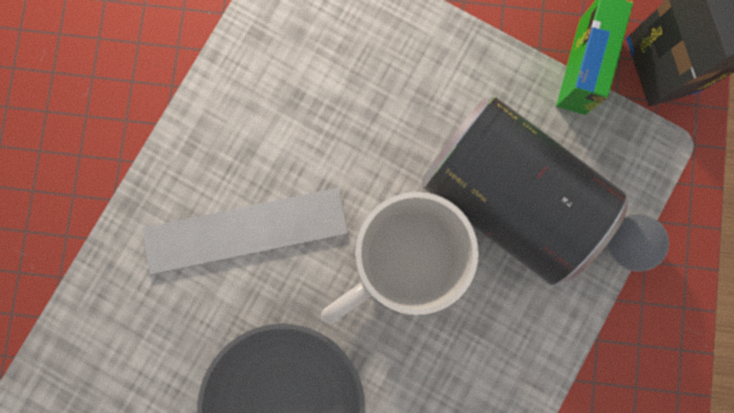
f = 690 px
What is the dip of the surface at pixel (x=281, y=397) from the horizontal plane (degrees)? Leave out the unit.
0
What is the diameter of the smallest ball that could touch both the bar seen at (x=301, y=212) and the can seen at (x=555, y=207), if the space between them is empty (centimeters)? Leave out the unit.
5.8
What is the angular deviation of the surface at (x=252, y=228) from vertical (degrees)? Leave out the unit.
90
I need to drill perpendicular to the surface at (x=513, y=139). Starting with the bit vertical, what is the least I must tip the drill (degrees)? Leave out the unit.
21
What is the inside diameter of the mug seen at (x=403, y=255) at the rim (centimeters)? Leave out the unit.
6.6
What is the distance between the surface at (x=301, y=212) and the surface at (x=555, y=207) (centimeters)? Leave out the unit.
16.9
